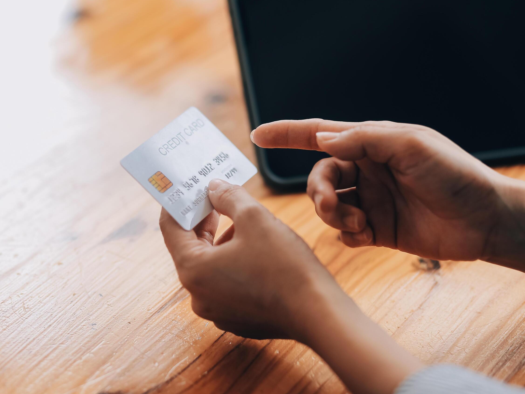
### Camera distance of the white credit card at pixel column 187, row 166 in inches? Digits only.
14.9

